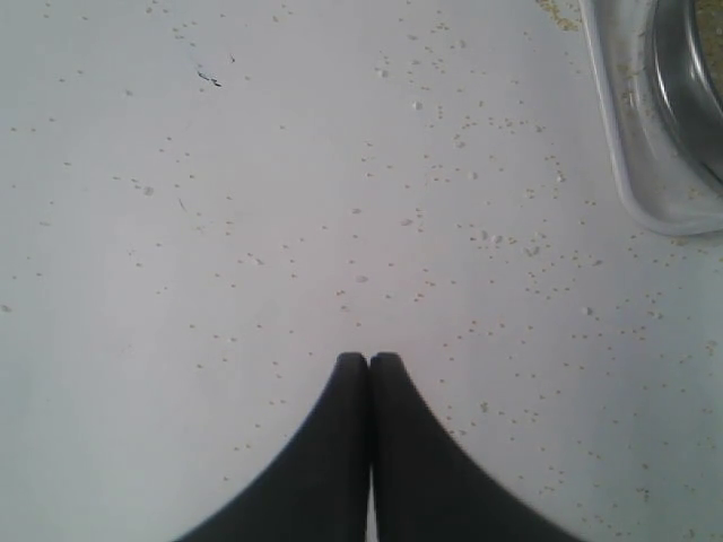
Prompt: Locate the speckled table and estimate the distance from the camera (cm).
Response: (227, 226), 29.6 centimetres

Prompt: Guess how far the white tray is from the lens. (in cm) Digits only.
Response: 31.5

